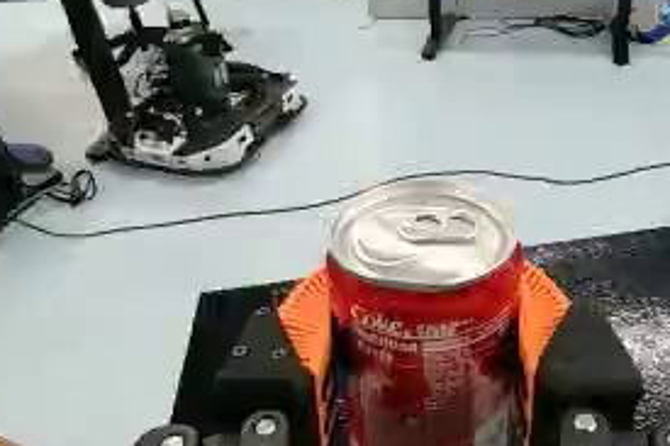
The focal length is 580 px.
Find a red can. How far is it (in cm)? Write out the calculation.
Location: (422, 257)
Opposite edges: (349, 348), (503, 348)
Apparent span = 503 - 349 = 154 px
True span ≈ 4.5 cm
Distance from the camera = focal length * true span / apparent span = 580 * 4.5 / 154 = 16.9 cm
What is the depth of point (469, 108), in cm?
233.5
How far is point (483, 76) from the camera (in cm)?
258.2
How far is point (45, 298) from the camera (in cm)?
153.4
